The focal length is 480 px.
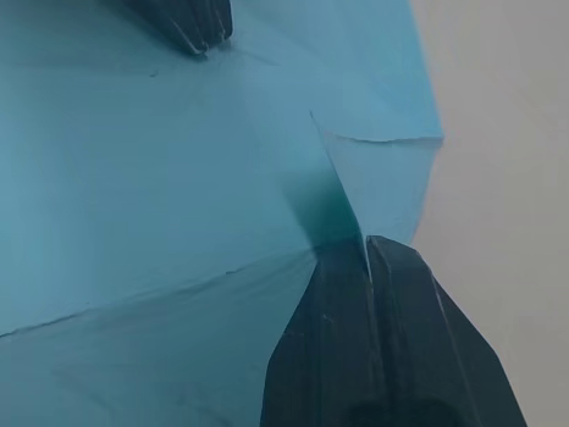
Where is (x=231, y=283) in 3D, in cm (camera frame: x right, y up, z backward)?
(-1.0, -1.3, -9.3)

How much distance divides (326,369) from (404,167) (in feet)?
0.223

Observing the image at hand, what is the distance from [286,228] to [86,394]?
1.83 inches

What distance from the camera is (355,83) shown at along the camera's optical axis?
0.411ft

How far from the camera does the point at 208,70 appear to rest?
11.4 centimetres

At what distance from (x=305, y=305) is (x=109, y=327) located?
0.035 m

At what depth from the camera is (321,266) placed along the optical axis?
79mm

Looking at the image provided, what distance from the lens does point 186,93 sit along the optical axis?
0.110 metres

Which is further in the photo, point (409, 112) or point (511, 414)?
point (409, 112)

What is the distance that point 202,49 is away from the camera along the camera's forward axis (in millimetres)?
112

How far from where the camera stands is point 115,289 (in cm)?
8.6

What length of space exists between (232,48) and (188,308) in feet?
0.214

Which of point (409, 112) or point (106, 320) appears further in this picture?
point (409, 112)

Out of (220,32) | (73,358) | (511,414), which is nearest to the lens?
(511,414)

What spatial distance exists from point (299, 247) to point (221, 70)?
0.158 ft

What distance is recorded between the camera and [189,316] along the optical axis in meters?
0.088

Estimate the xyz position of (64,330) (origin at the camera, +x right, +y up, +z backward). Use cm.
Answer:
(-3.6, -1.9, -8.2)

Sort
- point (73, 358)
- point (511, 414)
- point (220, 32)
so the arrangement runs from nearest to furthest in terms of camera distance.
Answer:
point (511, 414) → point (73, 358) → point (220, 32)

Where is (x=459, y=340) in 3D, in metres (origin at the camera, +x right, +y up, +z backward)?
(0.024, -0.018, -0.064)

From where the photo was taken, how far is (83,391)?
3.11 inches

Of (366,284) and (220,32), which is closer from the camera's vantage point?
(366,284)

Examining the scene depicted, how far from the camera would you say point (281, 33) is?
12.4 centimetres
